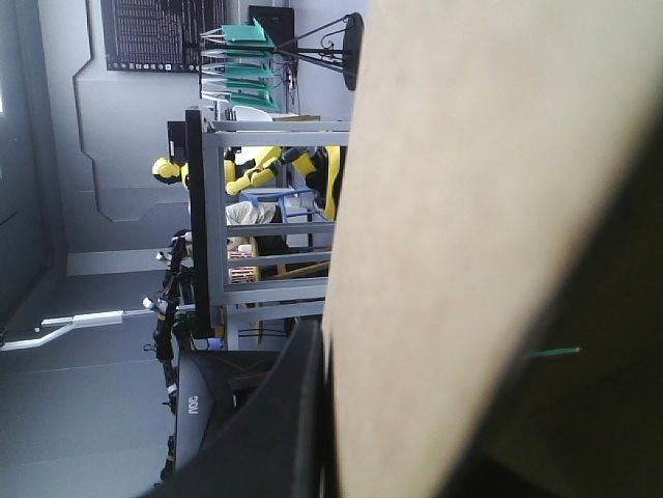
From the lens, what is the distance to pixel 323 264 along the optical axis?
10.647ft

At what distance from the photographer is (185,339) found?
193.0 cm

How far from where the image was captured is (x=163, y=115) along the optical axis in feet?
15.73

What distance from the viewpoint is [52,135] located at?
471.1 cm

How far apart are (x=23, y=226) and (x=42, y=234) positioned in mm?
354

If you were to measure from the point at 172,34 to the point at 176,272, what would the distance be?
3.12 m

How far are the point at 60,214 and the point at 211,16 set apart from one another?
7.682 ft

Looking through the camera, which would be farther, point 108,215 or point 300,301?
point 108,215

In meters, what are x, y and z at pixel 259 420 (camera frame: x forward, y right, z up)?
(0.077, -0.010, -0.029)

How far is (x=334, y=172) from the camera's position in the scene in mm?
3138

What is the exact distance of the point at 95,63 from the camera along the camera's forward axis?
4598 millimetres

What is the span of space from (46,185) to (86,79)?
105.5 cm

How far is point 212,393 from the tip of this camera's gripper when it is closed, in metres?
1.51

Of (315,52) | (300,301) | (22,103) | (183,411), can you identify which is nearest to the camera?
(183,411)

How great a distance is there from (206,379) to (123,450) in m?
1.81

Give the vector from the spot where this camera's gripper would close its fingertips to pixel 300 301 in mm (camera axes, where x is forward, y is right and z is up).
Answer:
(1926, -109, -280)

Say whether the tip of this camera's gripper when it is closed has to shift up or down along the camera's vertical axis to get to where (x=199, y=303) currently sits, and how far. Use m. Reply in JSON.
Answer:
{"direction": "down", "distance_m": 0.241}

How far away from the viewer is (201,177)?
1.62 meters

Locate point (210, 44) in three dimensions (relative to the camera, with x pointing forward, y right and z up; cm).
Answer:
(338.1, -76.6, 117.8)

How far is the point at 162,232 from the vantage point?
5119mm

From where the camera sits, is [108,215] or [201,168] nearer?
[201,168]

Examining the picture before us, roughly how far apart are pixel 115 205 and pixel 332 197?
8.957ft

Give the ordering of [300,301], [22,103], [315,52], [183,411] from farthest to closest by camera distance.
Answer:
[22,103] → [315,52] → [300,301] → [183,411]

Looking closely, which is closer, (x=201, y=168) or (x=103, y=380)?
(x=201, y=168)

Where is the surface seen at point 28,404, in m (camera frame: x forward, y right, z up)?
(3.307, -1.910, -1.153)

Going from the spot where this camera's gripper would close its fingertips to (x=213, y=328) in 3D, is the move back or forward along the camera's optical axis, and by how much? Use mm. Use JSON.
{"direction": "forward", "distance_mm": 1701}

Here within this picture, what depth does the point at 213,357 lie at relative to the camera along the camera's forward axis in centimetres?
167.5
